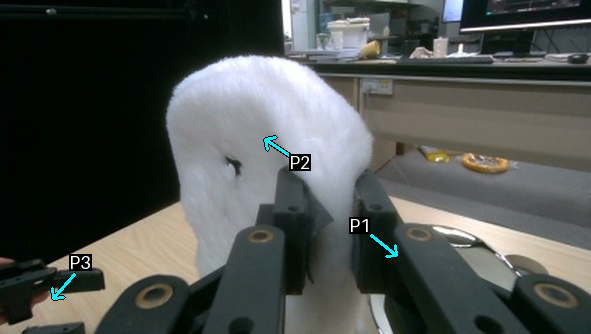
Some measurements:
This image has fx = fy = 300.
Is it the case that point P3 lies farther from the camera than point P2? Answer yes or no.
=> Yes
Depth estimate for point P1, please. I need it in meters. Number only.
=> 0.070
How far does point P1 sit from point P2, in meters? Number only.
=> 0.053
